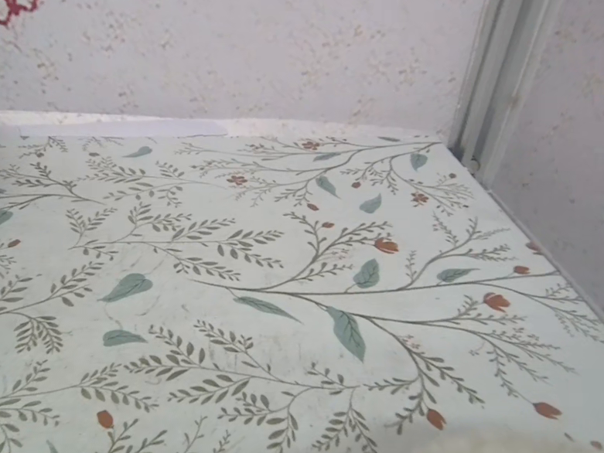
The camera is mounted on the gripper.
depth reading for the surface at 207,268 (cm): 32.6
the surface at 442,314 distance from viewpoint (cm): 32.2
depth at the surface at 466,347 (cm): 30.2
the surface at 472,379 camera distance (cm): 28.4
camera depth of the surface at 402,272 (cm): 35.0
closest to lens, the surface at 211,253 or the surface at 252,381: surface at 252,381
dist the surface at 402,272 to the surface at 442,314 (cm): 4.0
